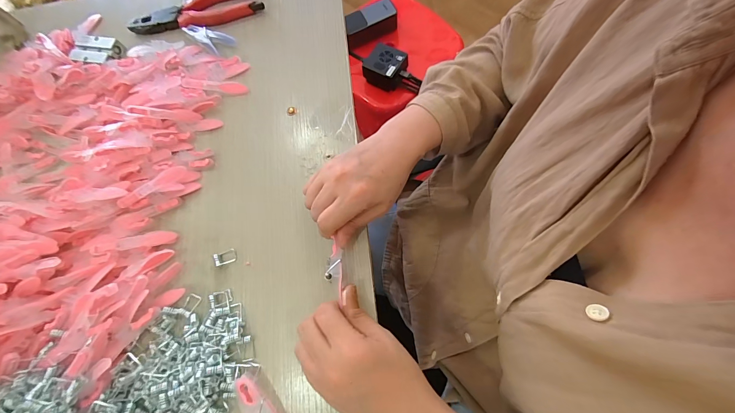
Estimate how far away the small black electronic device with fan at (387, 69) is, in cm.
66.1
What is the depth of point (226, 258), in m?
0.33
